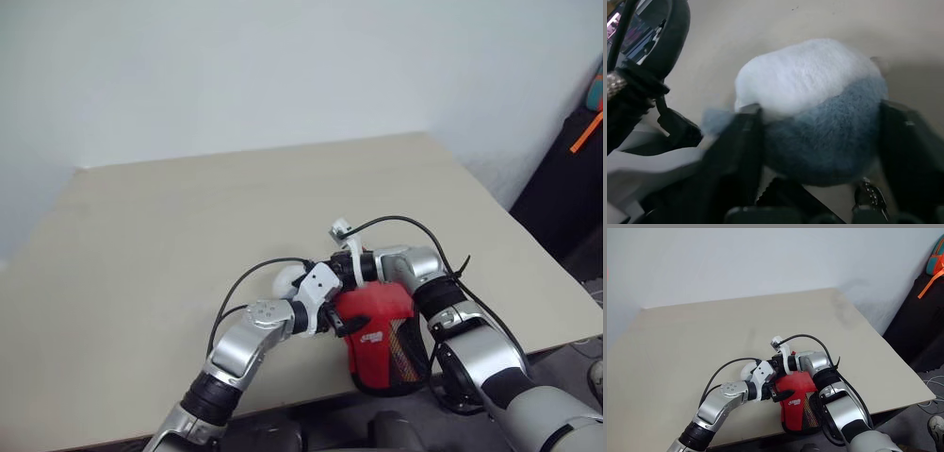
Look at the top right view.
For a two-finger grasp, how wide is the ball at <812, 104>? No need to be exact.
I'd estimate 6 cm.
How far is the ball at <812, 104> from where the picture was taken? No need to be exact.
Approximately 9 cm.
